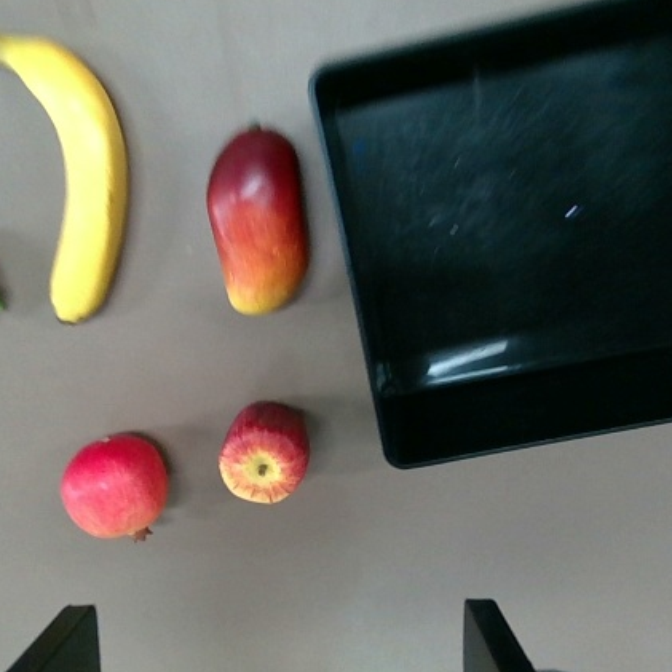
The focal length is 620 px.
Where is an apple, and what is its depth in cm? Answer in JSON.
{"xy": [264, 454], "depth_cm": 44.1}
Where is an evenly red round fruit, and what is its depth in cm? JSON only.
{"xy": [115, 479], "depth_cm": 45.4}
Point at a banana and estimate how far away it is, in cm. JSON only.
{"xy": [66, 86], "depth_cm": 38.5}
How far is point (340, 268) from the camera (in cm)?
45.0
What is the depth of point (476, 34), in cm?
30.9
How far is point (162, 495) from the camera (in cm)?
48.4
